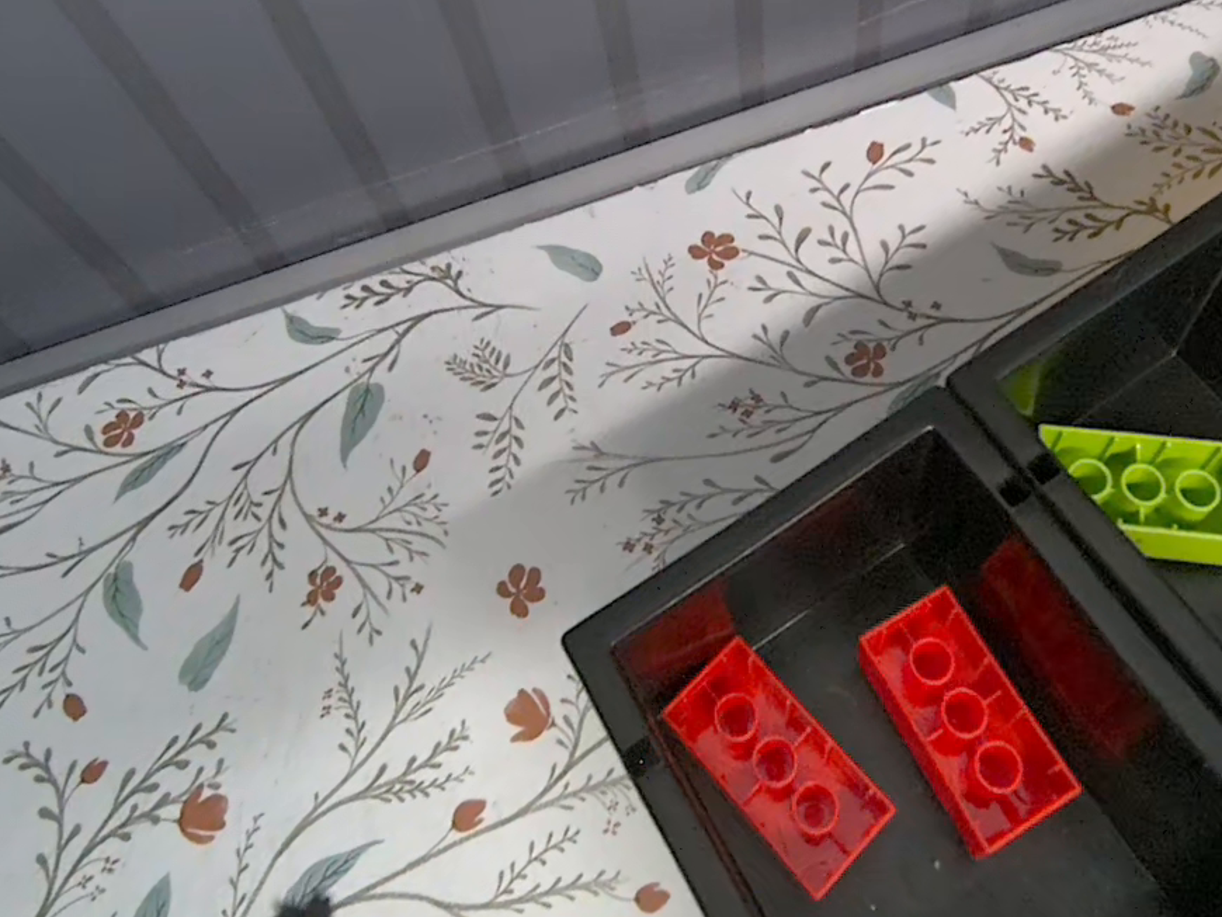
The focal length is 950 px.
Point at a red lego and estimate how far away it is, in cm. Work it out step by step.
Location: (787, 775)
Endpoints: (738, 804), (822, 727)
Size in pixels = sqrt((822 - 738)^2 + (804 - 727)^2) = 114 px
True size ≈ 3.1 cm
Depth = focal length * true size / size in pixels = 950 * 3.1 / 114 = 25.8 cm
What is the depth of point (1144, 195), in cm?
37.3
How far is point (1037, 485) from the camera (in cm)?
24.0
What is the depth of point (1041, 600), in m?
0.244
